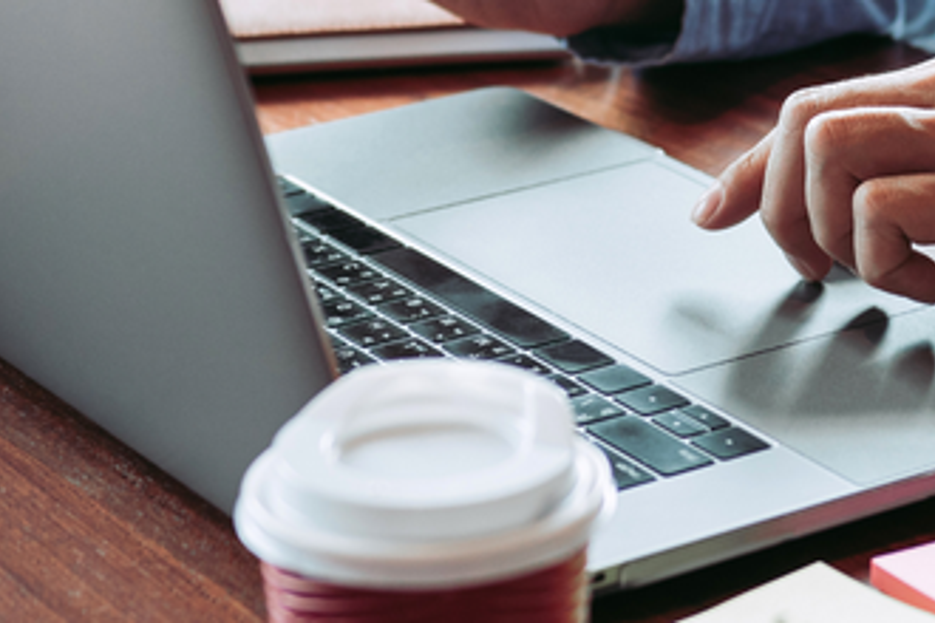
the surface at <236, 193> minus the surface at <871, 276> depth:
-21.2 centimeters
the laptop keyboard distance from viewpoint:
81.9 centimeters
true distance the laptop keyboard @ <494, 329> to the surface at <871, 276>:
13.1 centimeters
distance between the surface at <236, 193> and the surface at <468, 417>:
16.6 centimeters
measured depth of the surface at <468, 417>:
48.5 centimeters
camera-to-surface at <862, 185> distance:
83.2 centimeters
